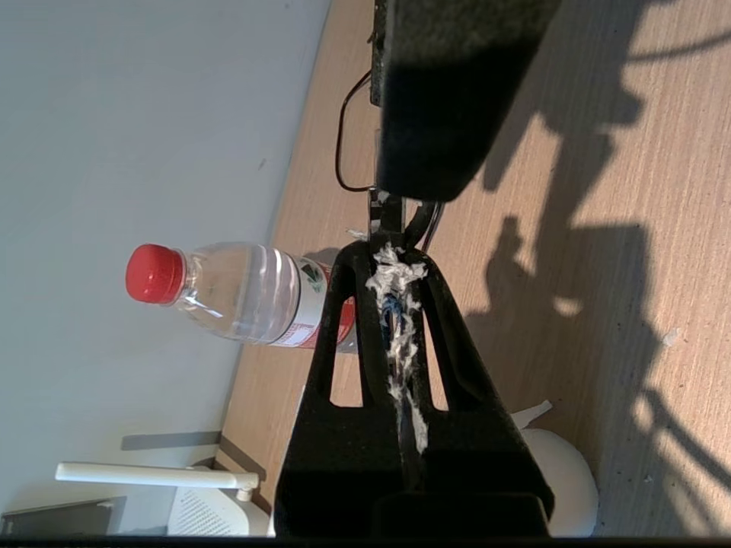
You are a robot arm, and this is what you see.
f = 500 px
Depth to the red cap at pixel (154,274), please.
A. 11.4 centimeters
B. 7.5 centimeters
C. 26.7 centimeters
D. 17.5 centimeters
C.
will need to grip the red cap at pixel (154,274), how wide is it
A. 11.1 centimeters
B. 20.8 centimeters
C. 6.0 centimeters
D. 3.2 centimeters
D.
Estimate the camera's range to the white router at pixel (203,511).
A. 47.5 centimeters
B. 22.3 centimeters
A.
